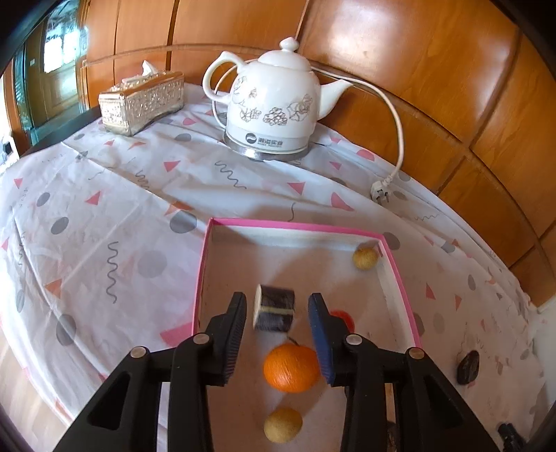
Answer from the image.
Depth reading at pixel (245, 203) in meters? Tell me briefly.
Roughly 0.244 metres from the viewpoint.
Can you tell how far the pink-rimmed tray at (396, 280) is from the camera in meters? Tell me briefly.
0.192 metres or so.
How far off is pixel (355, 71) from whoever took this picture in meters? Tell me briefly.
About 0.281 metres.
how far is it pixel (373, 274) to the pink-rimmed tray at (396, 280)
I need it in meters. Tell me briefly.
0.032 metres or so.
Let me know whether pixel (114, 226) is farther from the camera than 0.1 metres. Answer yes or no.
Yes
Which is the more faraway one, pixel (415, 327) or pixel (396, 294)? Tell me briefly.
Probably pixel (396, 294).
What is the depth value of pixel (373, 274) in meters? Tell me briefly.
Roughly 0.221 metres.
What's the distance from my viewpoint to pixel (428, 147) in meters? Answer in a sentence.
It's about 0.312 metres away.
